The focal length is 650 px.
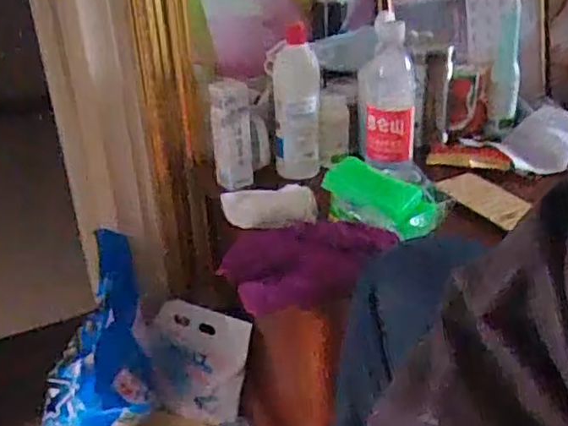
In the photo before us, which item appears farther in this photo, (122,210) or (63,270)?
(63,270)

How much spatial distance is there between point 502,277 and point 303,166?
0.54 metres

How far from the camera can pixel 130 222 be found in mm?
1053

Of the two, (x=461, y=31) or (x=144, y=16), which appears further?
(x=461, y=31)

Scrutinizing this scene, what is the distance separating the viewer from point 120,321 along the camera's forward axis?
935 mm

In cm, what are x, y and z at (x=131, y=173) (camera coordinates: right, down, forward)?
(-23.4, -6.1, 99.9)

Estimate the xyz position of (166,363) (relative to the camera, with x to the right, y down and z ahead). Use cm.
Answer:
(-17.1, 21.9, 95.5)

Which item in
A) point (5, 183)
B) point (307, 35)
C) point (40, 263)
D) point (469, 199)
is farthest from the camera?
point (40, 263)

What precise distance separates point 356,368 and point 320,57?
44.7cm

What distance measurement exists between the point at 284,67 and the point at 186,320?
0.39 meters

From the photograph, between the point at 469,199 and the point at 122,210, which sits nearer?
the point at 469,199

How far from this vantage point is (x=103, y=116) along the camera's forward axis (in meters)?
0.95

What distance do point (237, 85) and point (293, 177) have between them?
14.8cm

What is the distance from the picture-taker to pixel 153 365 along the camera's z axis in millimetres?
953

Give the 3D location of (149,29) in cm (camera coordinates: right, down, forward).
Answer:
(-17.6, -24.1, 84.7)

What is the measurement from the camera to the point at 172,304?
3.140 feet

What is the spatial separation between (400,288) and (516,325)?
0.22m

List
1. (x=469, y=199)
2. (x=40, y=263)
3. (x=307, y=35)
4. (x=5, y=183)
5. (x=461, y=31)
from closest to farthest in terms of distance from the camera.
(x=469, y=199) < (x=307, y=35) < (x=461, y=31) < (x=5, y=183) < (x=40, y=263)

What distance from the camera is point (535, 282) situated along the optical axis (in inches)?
13.85

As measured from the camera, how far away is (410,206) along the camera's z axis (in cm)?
74.0

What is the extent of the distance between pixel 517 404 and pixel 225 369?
65.2cm

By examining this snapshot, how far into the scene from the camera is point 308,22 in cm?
86.5

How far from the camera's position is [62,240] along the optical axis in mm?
1208
